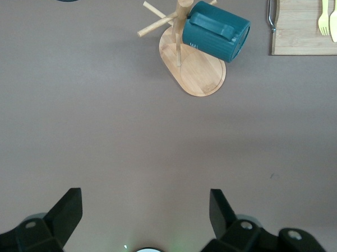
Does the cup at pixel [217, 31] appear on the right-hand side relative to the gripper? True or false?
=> true
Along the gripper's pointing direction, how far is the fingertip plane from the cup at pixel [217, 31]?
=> 20.3 cm
